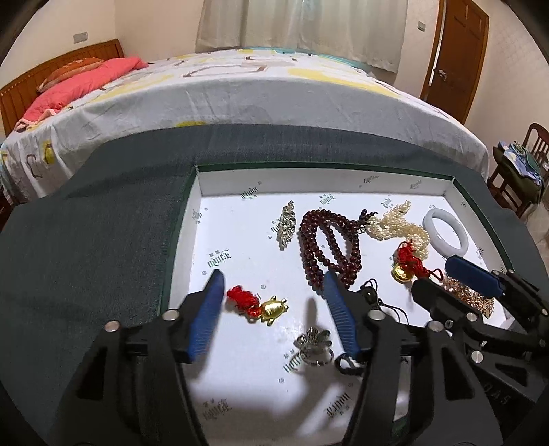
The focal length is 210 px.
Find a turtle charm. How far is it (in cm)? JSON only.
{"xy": [273, 310], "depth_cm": 12.7}
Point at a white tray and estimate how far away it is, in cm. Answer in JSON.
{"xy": [240, 187], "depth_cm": 19.6}
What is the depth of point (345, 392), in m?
0.093
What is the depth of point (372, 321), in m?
0.071
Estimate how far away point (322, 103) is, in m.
0.347
